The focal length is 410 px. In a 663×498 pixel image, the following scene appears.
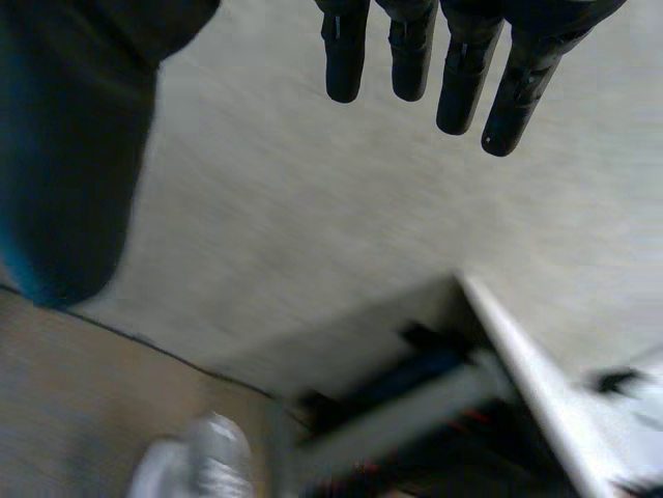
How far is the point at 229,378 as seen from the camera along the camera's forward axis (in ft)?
4.35

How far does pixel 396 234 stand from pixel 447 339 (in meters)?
0.48

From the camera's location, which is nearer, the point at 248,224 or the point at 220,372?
the point at 248,224

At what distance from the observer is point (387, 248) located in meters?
1.03

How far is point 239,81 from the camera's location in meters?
0.71

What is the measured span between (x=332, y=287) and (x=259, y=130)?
0.49 meters

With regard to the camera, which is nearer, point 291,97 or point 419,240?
point 291,97

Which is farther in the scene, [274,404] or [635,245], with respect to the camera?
[274,404]

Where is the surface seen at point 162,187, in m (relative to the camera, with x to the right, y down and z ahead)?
(-0.336, -0.118, 0.824)

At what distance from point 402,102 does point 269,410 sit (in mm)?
1078

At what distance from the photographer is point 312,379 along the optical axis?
139.4 cm

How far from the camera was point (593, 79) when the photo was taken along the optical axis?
0.80 m

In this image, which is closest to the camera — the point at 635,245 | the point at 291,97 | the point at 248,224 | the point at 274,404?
the point at 291,97

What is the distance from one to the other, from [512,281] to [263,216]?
75.1cm

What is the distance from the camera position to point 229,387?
4.258 feet

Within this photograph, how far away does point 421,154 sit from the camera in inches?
33.91

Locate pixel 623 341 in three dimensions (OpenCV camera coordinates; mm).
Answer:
(1102, 359, 1509)

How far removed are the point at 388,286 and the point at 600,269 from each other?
0.65 m

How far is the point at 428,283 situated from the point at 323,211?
407mm

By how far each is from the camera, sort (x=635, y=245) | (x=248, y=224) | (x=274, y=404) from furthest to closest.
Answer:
(x=274, y=404), (x=635, y=245), (x=248, y=224)

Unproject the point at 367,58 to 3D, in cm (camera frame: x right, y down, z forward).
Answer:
(6.9, -32.8, 71.4)

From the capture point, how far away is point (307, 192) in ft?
2.90

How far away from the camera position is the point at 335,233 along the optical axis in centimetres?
97.4
